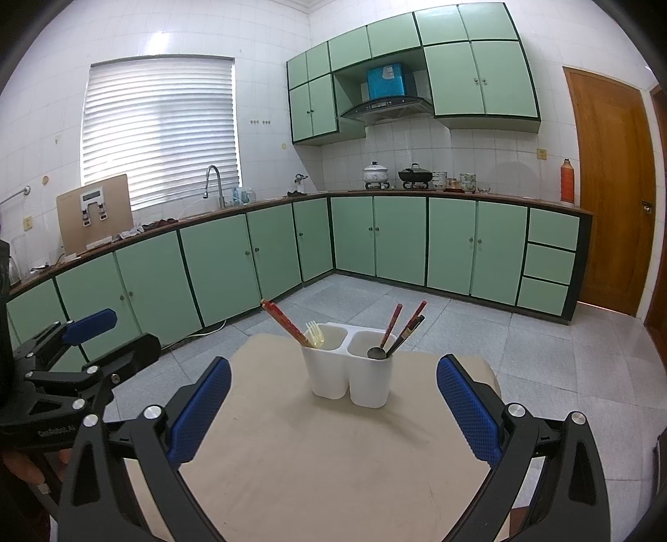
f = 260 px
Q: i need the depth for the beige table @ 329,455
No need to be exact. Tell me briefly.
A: Close to 1 ft.
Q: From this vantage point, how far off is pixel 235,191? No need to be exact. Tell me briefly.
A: Looks like 7 ft.
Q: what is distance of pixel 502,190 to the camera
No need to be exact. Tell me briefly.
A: Close to 6 ft.
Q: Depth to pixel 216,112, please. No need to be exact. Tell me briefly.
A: Looks like 6 ft.
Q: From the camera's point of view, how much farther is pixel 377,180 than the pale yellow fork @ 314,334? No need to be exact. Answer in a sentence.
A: It's 6 ft deeper.
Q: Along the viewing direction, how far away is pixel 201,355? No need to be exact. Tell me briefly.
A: About 5 ft from the camera.
